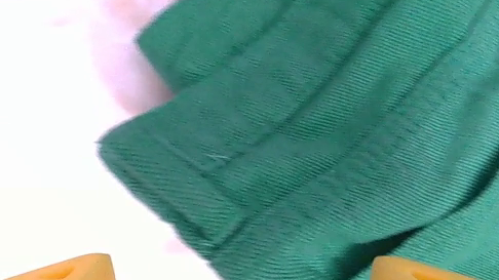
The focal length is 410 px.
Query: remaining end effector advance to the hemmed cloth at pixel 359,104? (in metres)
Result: Looks like 0.071 m.
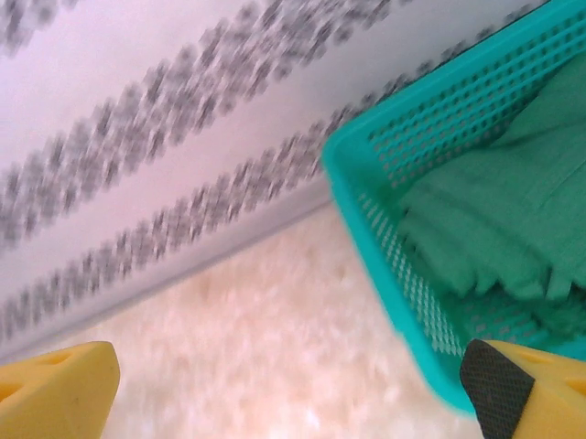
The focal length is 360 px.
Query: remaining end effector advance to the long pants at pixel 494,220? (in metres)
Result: Looks like 0.153 m.
